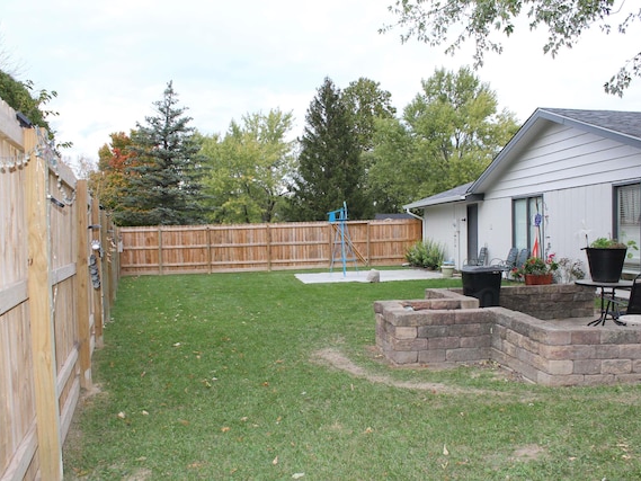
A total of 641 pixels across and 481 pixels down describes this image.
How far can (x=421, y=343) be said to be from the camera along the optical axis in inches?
204

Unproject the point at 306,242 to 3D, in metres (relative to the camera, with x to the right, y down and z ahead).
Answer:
(-0.49, 0.08, 18.98)

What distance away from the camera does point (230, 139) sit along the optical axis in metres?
33.1

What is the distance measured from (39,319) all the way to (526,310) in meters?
6.24

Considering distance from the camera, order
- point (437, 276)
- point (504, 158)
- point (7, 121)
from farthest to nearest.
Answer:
point (437, 276) → point (504, 158) → point (7, 121)

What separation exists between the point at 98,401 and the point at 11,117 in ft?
8.87

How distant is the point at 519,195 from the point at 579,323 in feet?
19.1

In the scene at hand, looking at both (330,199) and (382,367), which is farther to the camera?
(330,199)

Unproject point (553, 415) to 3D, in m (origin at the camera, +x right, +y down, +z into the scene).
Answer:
(1.67, 1.25, 3.74)

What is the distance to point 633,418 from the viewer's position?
11.9ft

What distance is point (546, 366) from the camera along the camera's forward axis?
4424 millimetres

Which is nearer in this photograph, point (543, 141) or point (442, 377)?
point (442, 377)

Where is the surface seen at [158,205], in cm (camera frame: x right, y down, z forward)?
(-762, -164, 2463)

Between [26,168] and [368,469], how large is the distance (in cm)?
251

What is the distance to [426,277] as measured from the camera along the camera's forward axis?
1422 cm

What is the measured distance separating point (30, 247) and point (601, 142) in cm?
940

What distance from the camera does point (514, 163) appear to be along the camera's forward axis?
12.4 metres

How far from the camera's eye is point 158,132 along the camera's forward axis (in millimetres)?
24587

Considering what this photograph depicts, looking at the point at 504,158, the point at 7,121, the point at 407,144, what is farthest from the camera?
the point at 407,144

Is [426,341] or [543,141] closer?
[426,341]

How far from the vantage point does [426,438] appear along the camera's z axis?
3427 millimetres

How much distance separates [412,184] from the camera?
31447mm

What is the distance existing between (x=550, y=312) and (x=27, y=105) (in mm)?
13432
